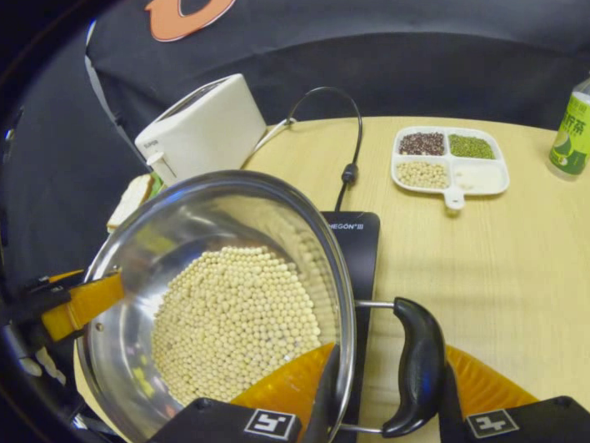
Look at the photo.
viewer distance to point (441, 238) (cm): 26
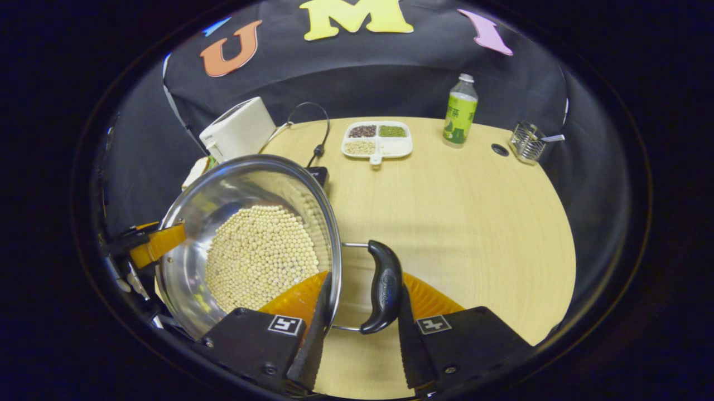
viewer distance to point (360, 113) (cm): 56
